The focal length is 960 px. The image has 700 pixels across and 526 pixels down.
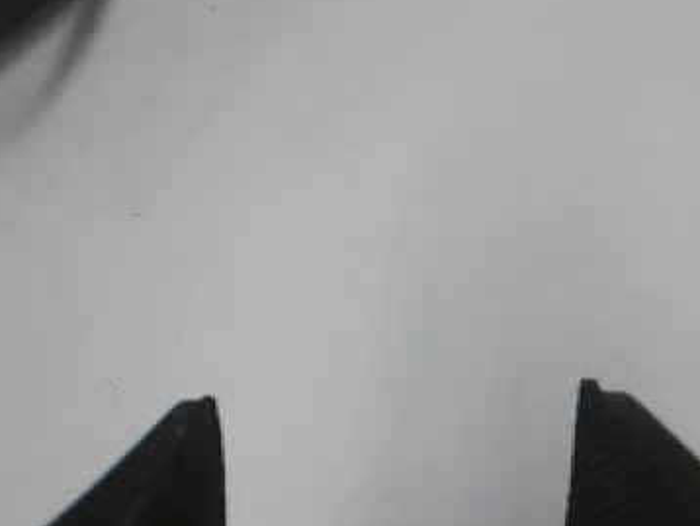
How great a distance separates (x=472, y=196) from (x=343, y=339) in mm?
88

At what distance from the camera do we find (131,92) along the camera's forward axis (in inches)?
17.78

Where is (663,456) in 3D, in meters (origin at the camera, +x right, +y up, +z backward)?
(0.032, -0.020, -0.097)

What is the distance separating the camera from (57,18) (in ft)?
1.58

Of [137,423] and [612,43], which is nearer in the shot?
[137,423]

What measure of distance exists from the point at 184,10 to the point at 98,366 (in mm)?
200

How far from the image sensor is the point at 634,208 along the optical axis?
0.40 meters

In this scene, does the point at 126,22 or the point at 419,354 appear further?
the point at 126,22

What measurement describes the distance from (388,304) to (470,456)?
2.79 inches

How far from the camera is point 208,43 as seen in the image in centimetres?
46.9

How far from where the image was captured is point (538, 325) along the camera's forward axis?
1.215 ft

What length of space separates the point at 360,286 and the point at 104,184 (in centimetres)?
12.3

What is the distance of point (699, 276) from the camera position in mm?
379

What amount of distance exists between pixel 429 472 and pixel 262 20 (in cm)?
24.9

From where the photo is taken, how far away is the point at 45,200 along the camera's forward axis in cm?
41.7

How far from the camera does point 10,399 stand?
0.36 metres

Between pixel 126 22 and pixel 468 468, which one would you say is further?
pixel 126 22

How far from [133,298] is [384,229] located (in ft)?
0.34

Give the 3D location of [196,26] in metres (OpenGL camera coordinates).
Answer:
(-0.075, 0.116, -0.477)

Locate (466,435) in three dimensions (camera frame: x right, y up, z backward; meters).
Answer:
(0.042, -0.063, -0.346)

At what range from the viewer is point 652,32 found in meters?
0.46
